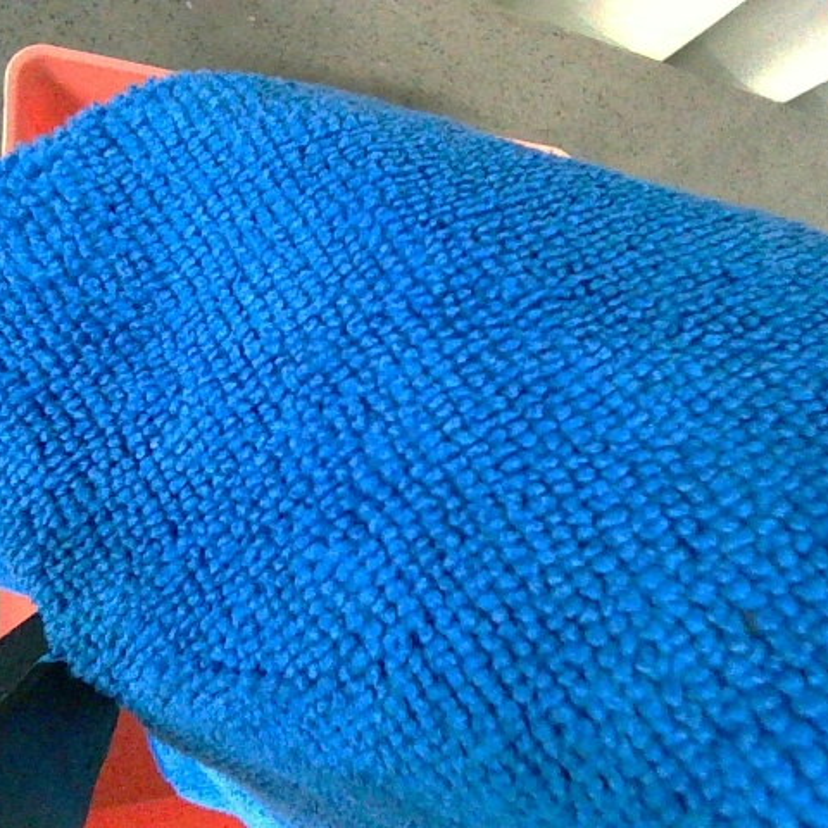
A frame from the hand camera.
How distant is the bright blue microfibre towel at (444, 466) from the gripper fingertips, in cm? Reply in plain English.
I'd put it at 3.9 centimetres.
